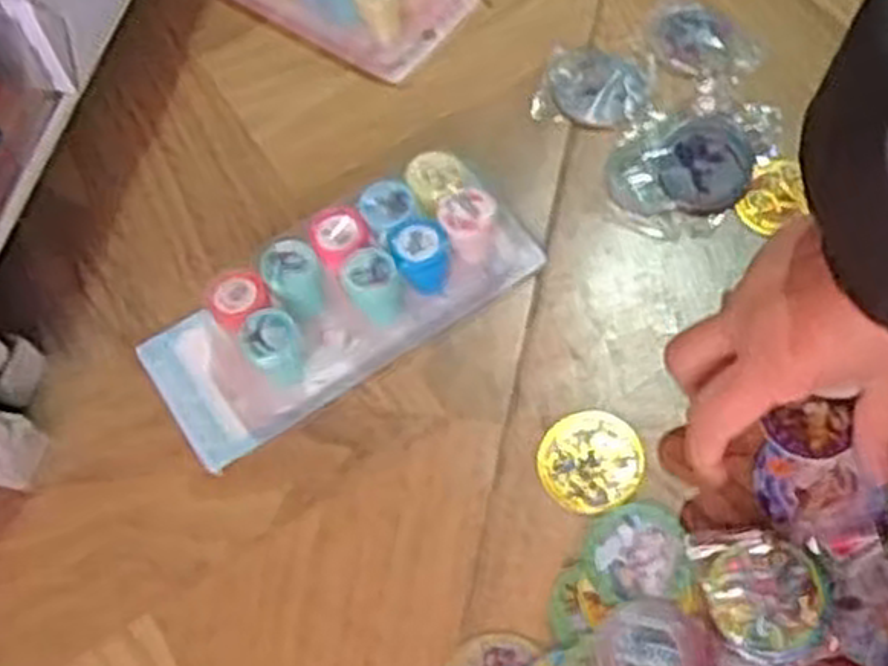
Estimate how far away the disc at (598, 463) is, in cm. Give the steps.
Edge pixels: (535, 462), (647, 462)
True size: about 4.9 cm
Size in pixels = 647 - 535 = 112 px
Focal length: about 1150 px
Distance from the camera = focal length * true size / size in pixels = 1150 * 4.9 / 112 = 50.3 cm
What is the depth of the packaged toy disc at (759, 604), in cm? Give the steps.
Edge pixels: (700, 589), (829, 589)
True size: about 5.2 cm
Size in pixels = 829 - 700 = 129 px
Distance from the camera = focal length * true size / size in pixels = 1150 * 5.2 / 129 = 46.4 cm
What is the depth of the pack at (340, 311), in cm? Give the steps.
Edge pixels: (166, 407), (496, 200)
True size: about 17.8 cm
Size in pixels = sqrt((496 - 166)^2 + (407 - 200)^2) = 390 px
Distance from the camera = focal length * true size / size in pixels = 1150 * 17.8 / 390 = 52.5 cm
